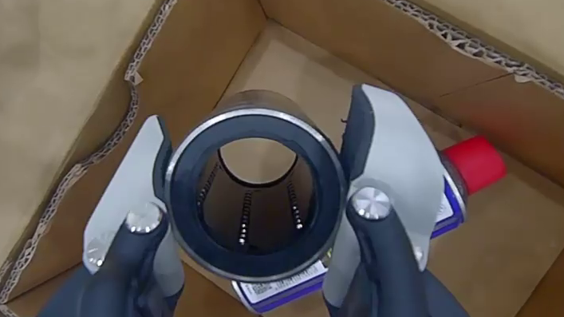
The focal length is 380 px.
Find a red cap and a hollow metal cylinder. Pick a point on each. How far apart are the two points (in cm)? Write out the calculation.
Red cap: at (476, 161), depth: about 24.7 cm
Hollow metal cylinder: at (267, 208), depth: about 12.8 cm
Difference in the image plane: about 13.9 cm
Depth difference = 24.7 - 12.8 = 11.9 cm
Straight-line distance = sqrt(difference in the image plane^2 + depth difference^2) = sqrt(13.9^2 + 11.9^2) = 18.3 cm
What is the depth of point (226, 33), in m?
0.247
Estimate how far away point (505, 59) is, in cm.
15.3
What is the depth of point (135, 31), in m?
0.175
